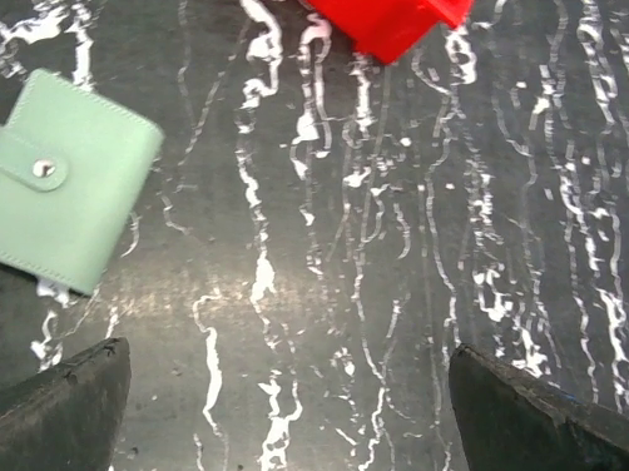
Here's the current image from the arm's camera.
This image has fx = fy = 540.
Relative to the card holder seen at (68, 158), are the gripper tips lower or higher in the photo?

Lower.

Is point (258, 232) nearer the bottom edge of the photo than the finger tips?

No.

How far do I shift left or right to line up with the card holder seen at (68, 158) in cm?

Left: 11.9 cm.

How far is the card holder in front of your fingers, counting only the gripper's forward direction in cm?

Roughly 15.5 cm.

